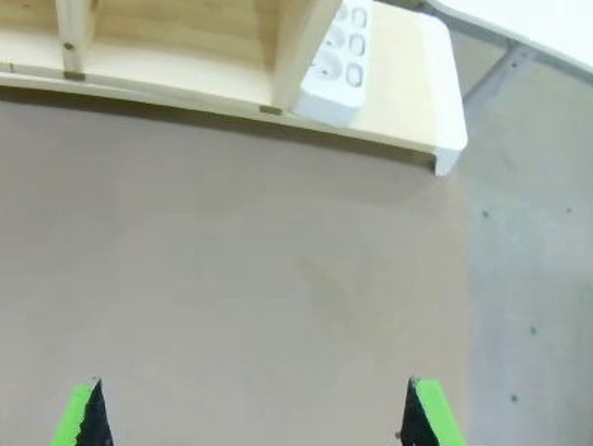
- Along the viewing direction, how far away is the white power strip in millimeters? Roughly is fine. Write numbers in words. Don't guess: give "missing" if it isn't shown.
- five hundred nineteen millimetres
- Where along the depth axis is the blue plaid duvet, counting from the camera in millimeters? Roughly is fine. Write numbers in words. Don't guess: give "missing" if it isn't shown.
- missing
